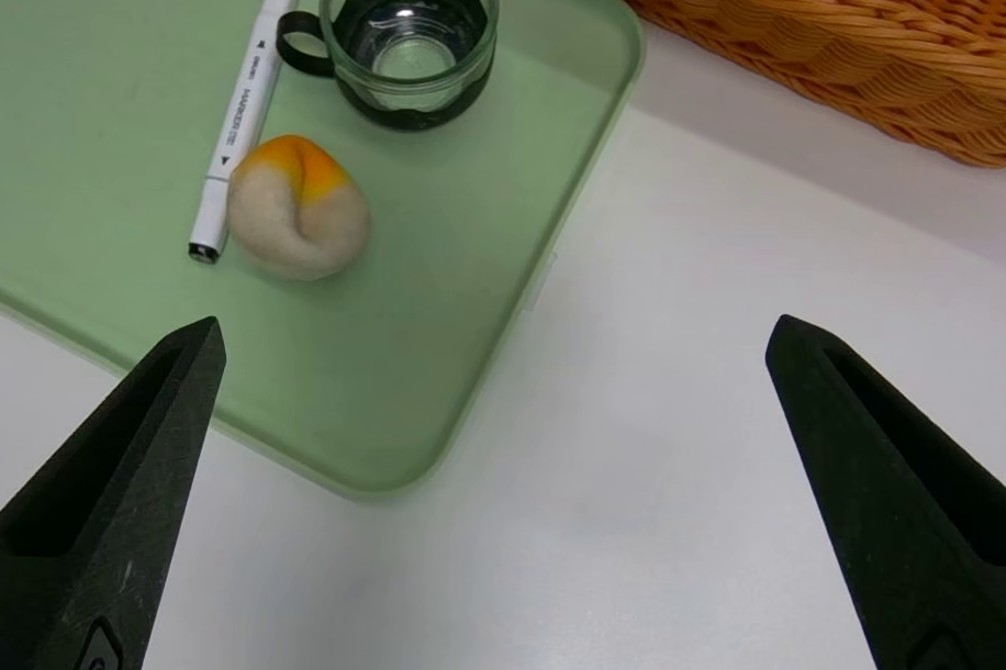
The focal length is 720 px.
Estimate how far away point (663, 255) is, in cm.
33.0
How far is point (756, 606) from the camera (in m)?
0.299
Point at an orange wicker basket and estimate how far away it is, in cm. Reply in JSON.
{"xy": [975, 65], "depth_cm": 24.8}
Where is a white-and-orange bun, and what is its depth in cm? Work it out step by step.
Position in the image: (297, 204)
Edge pixels: (244, 160), (348, 264)
Apparent size = √((348 - 244)² + (264 - 160)²) = 147 px
Actual size ≈ 6.0 cm
Distance from the camera = focal length × actual size / apparent size = 720 × 6.0 / 147 = 29.4 cm
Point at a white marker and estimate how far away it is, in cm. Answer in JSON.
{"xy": [247, 105], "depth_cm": 33.7}
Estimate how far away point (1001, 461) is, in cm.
30.9
